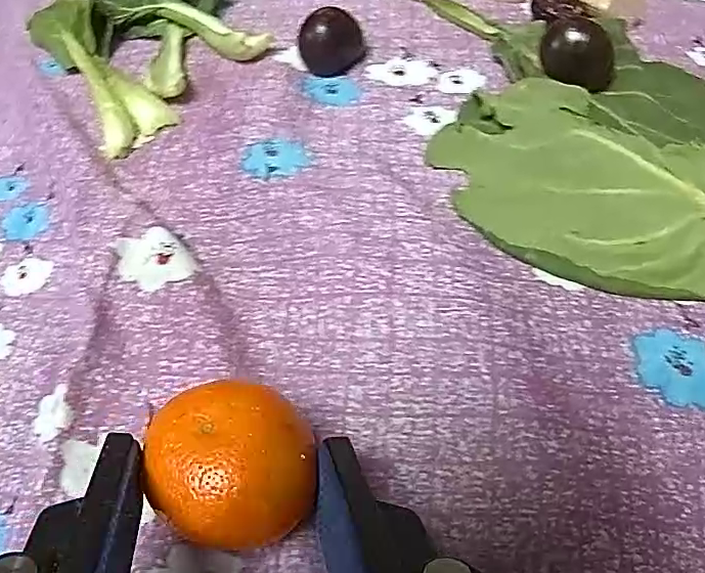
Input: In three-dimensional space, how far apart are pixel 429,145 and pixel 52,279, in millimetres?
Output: My estimate is 127 mm.
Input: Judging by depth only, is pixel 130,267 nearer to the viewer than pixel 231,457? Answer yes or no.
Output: No
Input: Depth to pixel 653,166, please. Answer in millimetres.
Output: Pixel 653,166 sits about 167 mm away.
